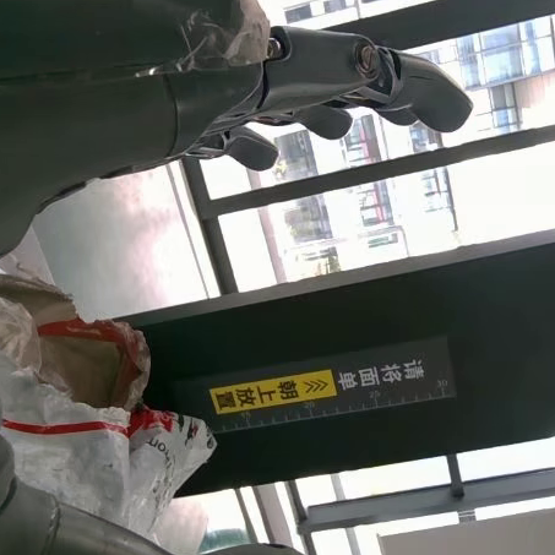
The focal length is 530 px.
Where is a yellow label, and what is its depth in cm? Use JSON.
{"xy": [305, 386], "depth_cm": 33.3}
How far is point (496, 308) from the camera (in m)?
0.31
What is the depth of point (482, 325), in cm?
31.2
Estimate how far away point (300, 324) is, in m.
0.32
